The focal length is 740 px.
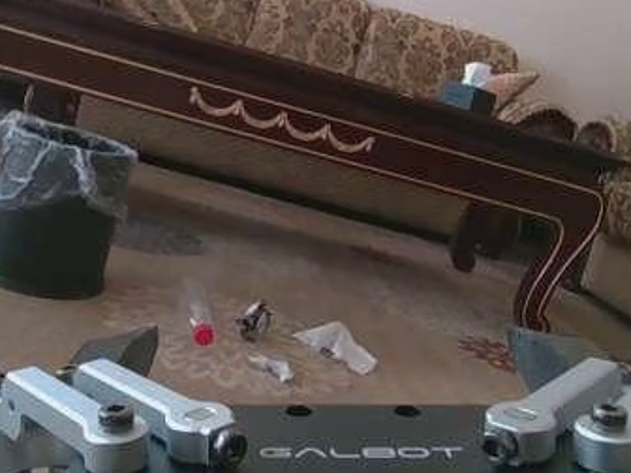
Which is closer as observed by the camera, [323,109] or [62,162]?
[62,162]

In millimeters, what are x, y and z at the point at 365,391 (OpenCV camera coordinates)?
(81, 251, 1230)

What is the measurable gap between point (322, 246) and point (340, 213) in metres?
0.725

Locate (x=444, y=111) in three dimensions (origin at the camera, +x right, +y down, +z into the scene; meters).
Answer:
(0.297, -0.291, 1.690)

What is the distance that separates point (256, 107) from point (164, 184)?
0.900m

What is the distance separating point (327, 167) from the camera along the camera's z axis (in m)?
2.857

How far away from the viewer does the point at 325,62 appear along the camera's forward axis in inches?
131.57

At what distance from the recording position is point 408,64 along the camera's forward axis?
11.156 feet

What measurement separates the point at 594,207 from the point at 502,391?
0.627 meters

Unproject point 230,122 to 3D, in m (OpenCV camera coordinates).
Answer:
(-0.201, -0.269, 1.710)

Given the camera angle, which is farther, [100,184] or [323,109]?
[323,109]

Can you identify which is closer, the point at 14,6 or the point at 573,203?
the point at 14,6

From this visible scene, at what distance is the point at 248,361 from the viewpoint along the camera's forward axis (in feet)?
3.980

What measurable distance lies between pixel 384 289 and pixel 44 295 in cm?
97.4

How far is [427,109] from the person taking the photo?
5.518ft

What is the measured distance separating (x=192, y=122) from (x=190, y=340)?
64.8 centimetres

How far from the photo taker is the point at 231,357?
3.980 ft

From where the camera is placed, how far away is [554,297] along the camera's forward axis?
252.4 cm

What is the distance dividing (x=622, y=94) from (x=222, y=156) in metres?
2.215

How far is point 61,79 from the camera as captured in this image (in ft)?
5.449

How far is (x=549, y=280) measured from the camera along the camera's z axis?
1850 mm

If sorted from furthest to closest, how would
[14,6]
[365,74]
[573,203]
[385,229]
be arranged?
[365,74] → [385,229] → [573,203] → [14,6]

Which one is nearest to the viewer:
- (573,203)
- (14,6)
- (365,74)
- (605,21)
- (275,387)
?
(275,387)
